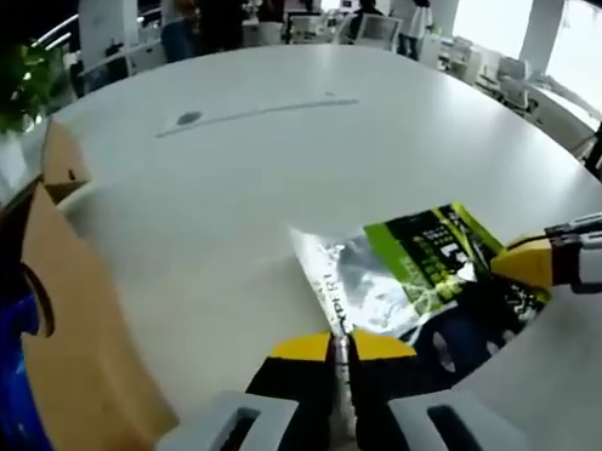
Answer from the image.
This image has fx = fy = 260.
3D distance between the spot at pixel <250, 112> and the spot at pixel <350, 287>	0.27 metres
viewer distance to the spot at pixel <266, 153>	0.24 metres
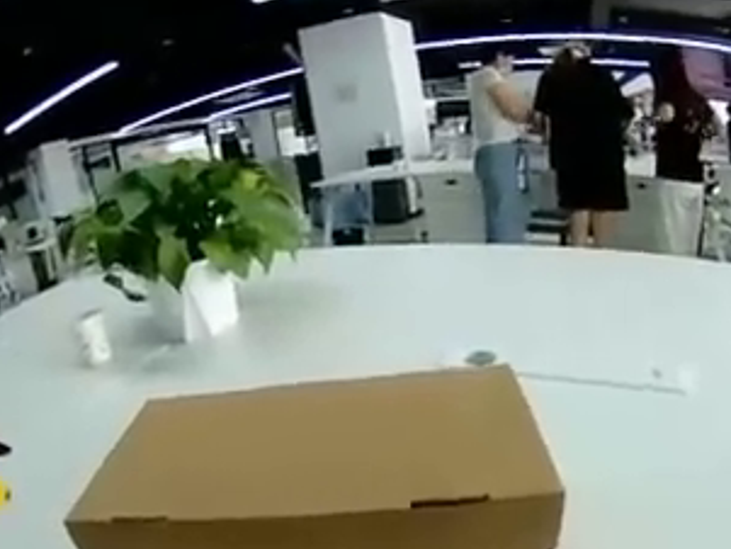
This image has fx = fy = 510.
3D distance between the spot at pixel <231, 324> and the spot at pixel <569, 426>	0.58 metres
viewer distance to the spot at pixel <569, 426>	0.43 metres
